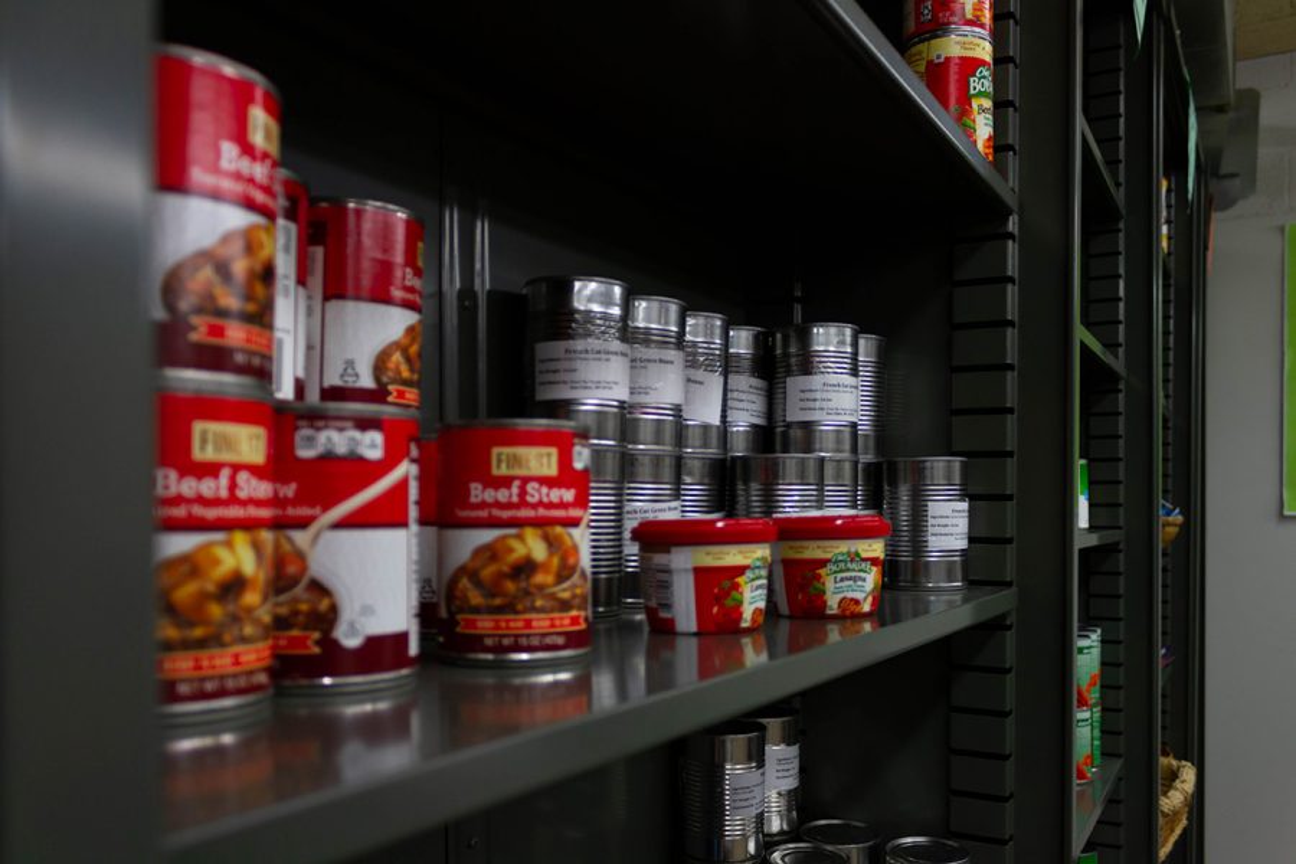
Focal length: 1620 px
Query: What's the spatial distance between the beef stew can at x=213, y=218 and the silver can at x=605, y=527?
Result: 36.8 cm
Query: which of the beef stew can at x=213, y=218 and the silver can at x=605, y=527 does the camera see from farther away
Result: the silver can
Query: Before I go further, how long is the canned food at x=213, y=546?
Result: 12.9 cm
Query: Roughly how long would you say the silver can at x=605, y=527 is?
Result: 10.2 cm
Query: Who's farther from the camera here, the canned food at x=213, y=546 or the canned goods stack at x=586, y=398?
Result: the canned goods stack
